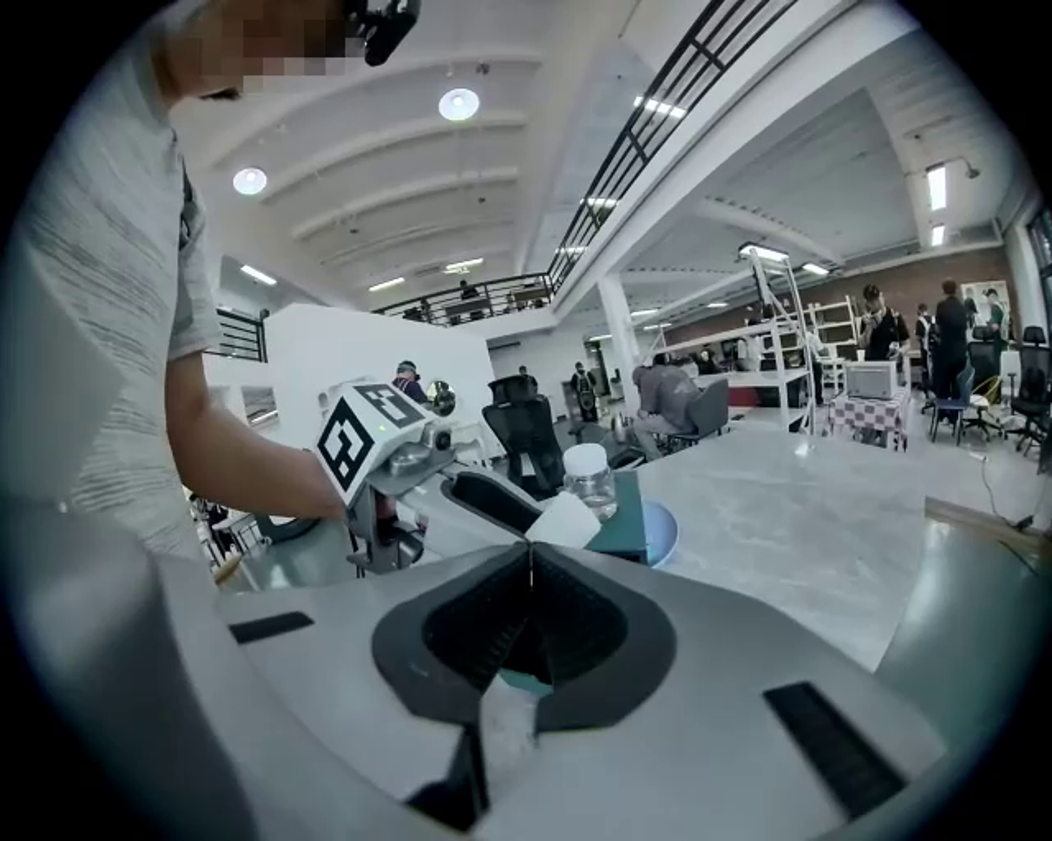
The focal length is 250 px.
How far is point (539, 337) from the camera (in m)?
5.62
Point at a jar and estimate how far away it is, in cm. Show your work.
Pixel: (589, 477)
Edges: (565, 489), (611, 478)
Size in pixels = sqrt((611 - 565)^2 + (489 - 478)^2) = 47 px
Real size ≈ 7.2 cm
Distance = focal length * real size / size in pixels = 250 * 7.2 / 47 = 38.3 cm
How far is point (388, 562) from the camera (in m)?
0.17
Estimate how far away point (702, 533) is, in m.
0.38
